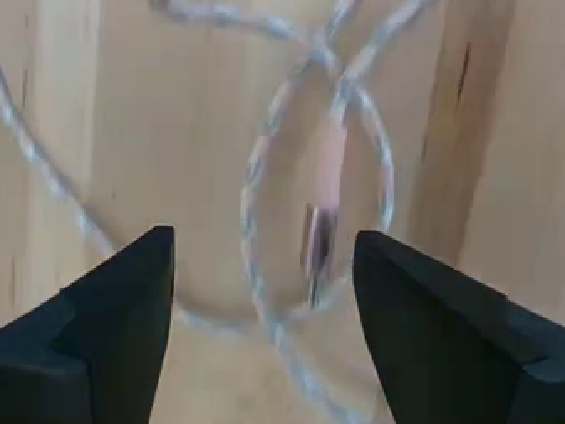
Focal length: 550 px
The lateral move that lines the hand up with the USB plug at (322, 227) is 1.6 cm right.
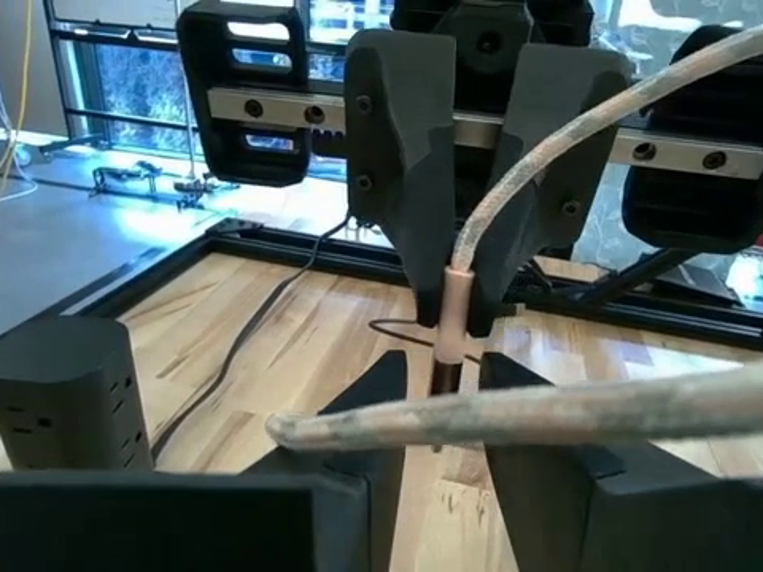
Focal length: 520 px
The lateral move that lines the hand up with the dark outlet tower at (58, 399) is 17.5 cm left.
